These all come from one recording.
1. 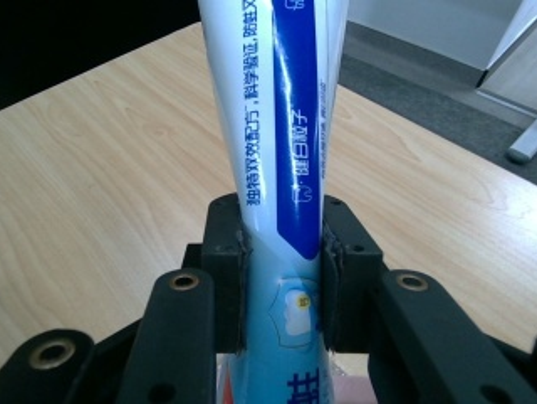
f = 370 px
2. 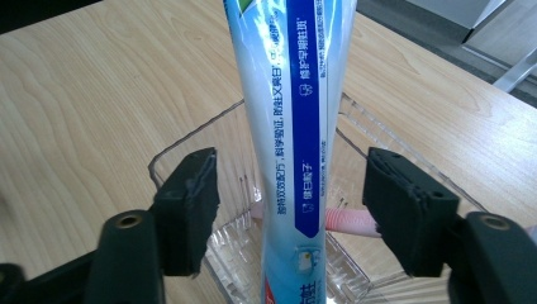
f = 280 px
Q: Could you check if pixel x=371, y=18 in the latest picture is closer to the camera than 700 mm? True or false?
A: False.
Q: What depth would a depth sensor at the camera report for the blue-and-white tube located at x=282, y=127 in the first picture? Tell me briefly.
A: Its depth is about 74 mm.
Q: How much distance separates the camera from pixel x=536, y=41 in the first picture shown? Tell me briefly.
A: Depth: 1675 mm.
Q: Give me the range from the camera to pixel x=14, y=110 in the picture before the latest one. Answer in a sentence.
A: Pixel x=14, y=110 in the picture before the latest one sits about 396 mm away.
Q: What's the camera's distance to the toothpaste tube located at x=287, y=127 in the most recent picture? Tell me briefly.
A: Its depth is about 109 mm.
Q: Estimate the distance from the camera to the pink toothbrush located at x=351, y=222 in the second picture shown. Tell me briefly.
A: 135 mm.
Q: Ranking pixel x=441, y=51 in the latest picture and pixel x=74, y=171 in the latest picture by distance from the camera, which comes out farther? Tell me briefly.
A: Pixel x=441, y=51 in the latest picture is the farther one.
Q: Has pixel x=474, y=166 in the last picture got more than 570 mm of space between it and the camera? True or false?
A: False.
